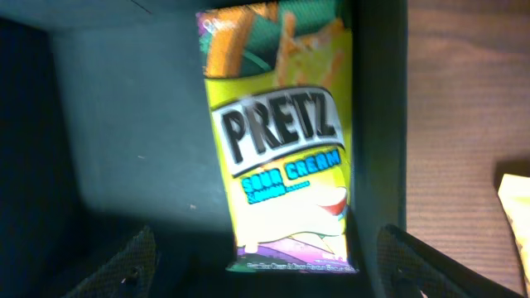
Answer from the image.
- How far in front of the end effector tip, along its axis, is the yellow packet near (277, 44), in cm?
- About 7.1 cm
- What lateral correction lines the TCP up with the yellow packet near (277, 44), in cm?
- Right: 0.7 cm
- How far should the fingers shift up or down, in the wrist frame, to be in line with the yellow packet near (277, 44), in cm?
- Up: 6.3 cm
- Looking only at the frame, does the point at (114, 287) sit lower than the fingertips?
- Yes
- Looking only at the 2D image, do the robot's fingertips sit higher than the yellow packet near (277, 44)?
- No
